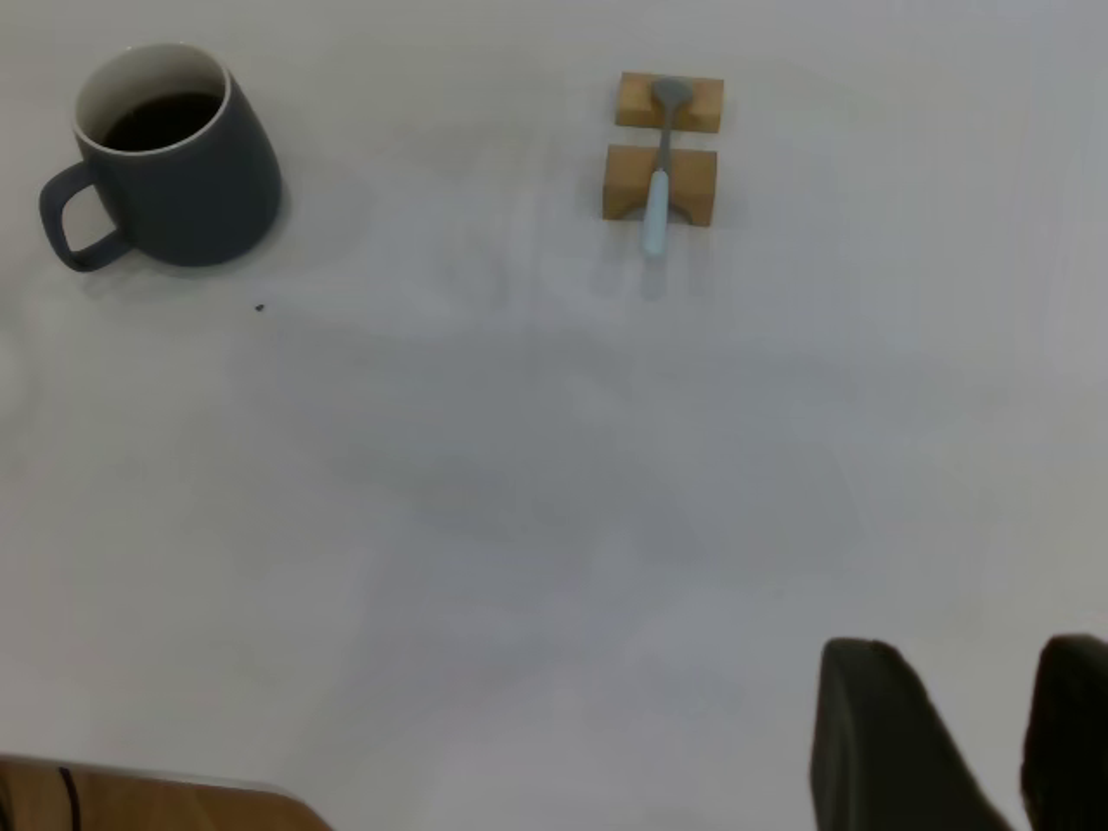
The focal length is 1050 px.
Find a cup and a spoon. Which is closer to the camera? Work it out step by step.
Cup: at (167, 154), depth ~ 50.6 cm
Spoon: at (660, 180), depth ~ 56.2 cm
Compare the depths: 50.6 < 56.2
Closer: cup
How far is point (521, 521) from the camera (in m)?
0.497
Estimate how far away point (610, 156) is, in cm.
57.8
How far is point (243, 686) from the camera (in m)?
0.461
